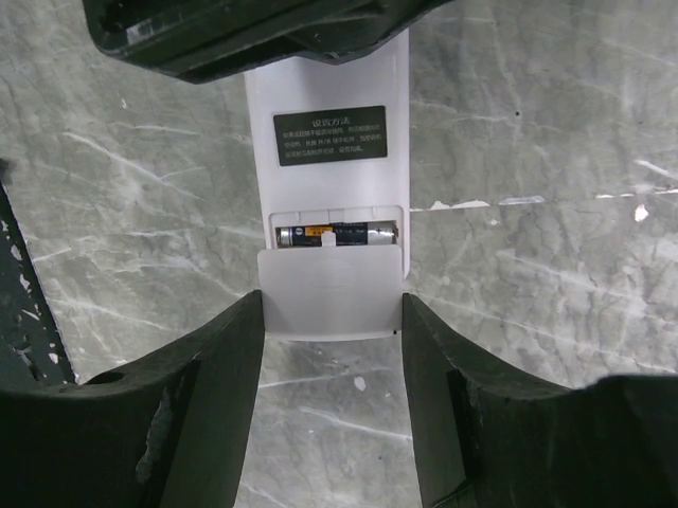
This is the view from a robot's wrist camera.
The black label is how far from the camera? A rough figure will do.
5 in

